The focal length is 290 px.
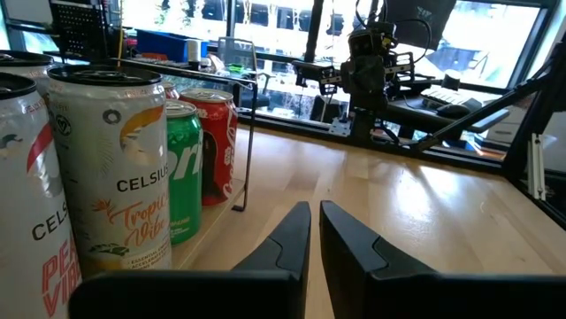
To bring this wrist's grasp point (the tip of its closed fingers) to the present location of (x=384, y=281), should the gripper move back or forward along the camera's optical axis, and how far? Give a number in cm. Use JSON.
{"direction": "back", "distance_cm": 5.9}

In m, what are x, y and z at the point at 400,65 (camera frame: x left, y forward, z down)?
(-0.225, 0.559, -0.191)

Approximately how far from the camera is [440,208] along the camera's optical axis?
0.492 metres

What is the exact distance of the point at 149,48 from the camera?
2373 millimetres

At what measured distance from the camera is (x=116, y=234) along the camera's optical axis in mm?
169

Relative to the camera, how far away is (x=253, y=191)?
461 mm

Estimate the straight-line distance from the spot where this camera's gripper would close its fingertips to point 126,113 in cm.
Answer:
10.8

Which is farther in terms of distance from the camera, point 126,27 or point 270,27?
point 270,27

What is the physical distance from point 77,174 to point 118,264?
0.064 m

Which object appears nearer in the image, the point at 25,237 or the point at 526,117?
the point at 25,237

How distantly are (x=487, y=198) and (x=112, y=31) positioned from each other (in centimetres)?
255.7

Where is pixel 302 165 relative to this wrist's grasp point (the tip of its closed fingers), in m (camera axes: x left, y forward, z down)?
(-0.025, 0.475, -0.014)

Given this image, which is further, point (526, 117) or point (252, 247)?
point (526, 117)

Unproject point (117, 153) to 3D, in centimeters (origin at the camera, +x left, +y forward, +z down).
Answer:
(8.9, 15.0, -0.5)

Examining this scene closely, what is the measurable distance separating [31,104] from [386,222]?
41.9 cm

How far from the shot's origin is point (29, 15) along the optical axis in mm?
3401

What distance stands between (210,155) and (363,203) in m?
0.284

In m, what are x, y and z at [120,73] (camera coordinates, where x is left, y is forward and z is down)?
(0.093, 0.161, -0.050)

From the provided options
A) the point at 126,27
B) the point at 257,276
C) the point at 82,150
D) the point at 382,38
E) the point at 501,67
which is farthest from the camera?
the point at 501,67

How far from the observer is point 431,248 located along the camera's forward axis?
38.2cm

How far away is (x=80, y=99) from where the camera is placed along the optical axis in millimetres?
135

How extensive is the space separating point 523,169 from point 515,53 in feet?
9.981

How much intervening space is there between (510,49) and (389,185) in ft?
10.920

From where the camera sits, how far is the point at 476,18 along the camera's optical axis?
2.872m

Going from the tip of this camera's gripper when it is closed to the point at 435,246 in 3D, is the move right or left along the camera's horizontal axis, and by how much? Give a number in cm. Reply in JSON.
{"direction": "right", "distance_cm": 19.4}

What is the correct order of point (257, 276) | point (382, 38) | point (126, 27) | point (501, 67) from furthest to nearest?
1. point (501, 67)
2. point (126, 27)
3. point (382, 38)
4. point (257, 276)

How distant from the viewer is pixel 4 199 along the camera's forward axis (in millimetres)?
108
